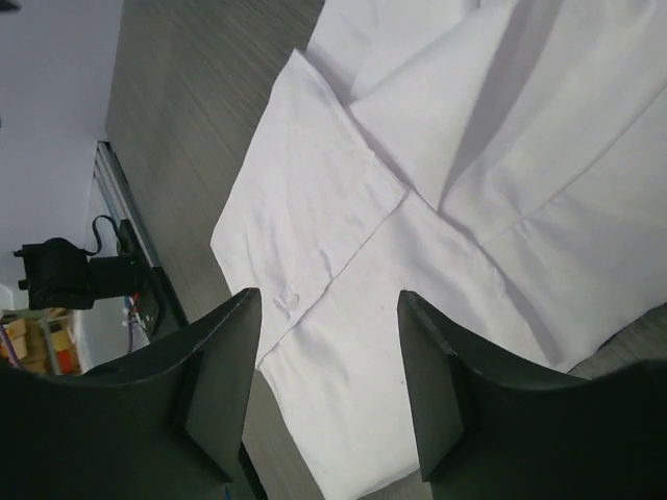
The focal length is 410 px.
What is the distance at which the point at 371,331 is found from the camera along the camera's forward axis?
0.25m

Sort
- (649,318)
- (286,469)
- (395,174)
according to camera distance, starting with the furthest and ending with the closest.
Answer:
(286,469)
(395,174)
(649,318)

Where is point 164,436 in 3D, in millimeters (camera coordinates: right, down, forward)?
(-27, 30, 64)

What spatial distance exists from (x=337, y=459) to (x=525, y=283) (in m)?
0.19

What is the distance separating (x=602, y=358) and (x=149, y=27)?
0.63 meters

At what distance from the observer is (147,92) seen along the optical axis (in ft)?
1.86

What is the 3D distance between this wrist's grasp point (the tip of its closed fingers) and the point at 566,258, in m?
0.12

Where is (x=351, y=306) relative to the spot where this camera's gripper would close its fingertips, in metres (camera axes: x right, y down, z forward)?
(0.014, 0.019, 0.114)

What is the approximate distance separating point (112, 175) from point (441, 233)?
67.8cm

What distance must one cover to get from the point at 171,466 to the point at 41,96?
812mm

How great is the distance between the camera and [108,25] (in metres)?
0.65

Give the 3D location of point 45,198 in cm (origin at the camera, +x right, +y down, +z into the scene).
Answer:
(-57.2, -10.1, 79.7)

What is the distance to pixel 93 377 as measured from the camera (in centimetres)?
6.3

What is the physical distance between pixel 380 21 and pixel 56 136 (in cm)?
71.4

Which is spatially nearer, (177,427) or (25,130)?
(177,427)

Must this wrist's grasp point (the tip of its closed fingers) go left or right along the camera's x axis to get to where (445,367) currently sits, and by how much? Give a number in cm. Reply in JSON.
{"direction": "right", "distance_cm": 2.5}

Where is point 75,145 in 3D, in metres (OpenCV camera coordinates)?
(-0.485, -0.195, 0.755)

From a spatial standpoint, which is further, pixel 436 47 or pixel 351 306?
pixel 351 306

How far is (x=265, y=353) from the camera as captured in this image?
13.54 inches

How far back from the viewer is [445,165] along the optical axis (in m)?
0.23

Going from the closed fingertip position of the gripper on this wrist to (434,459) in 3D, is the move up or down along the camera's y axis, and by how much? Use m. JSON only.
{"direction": "down", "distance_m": 0.029}

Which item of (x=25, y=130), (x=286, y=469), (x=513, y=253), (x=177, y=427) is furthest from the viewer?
(x=25, y=130)

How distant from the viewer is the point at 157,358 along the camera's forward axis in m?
0.08

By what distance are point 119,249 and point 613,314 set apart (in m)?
0.68

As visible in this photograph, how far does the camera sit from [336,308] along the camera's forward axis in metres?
0.27

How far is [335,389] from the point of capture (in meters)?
0.28

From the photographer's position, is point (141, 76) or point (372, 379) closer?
point (372, 379)
